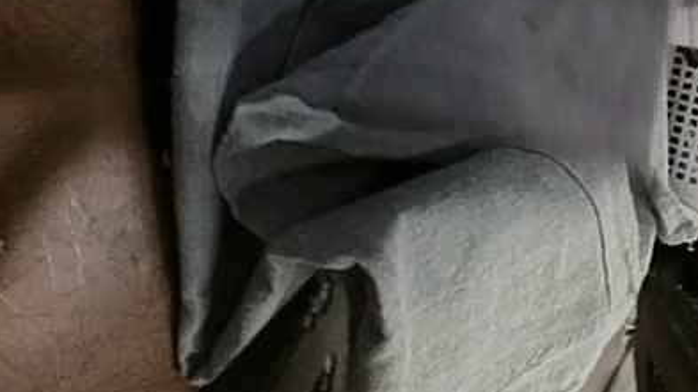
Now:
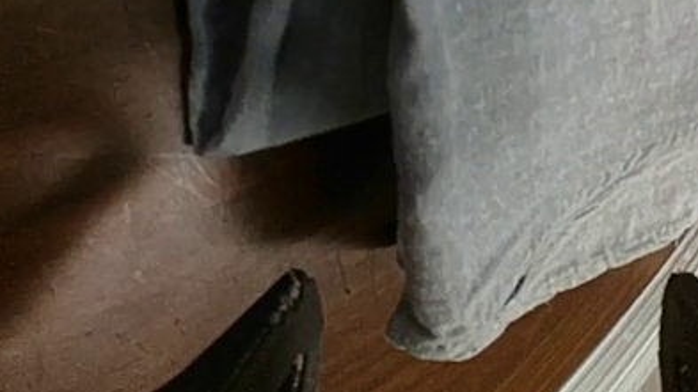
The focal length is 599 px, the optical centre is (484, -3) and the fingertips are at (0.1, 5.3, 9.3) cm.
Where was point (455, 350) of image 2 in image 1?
out of view
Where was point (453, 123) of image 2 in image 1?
[406, 370]
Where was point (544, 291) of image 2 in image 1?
out of view
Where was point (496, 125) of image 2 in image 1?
[433, 360]
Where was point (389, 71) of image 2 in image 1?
[360, 347]
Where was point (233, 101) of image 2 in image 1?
[218, 351]
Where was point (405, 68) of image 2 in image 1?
[377, 354]
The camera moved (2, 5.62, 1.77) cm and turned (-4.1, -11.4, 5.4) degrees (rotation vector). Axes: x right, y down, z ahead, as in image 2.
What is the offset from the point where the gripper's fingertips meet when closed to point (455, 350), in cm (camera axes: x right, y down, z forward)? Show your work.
Match in image 1: out of view, so can't triangulate
Depth ≈ 12.0 cm
Right of the camera ≈ -0.7 cm
Down from the camera ≈ 8.0 cm
Offset = (right, down, depth) - fingertips = (-0.7, 8.0, 12.0) - (0.1, 5.3, 9.3) = (-0.8, 2.7, 2.7) cm
Between the fingers? no
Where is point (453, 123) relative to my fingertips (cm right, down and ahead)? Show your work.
Match in image 1: (406, 370)
Lens distortion: too large to triangulate
Depth ≈ 10.8 cm
Right of the camera = (x - centre x) · depth / focal length = (453 - 484) · 10.8 / 599 = -0.6 cm
Down from the camera = (y - centre y) · depth / focal length = (123 - (-3)) · 10.8 / 599 = 2.3 cm
Offset = (right, down, depth) - fingertips = (-0.6, 2.3, 10.8) - (0.1, 5.3, 9.3) = (-0.7, -3.0, 1.5) cm
Between the fingers? no
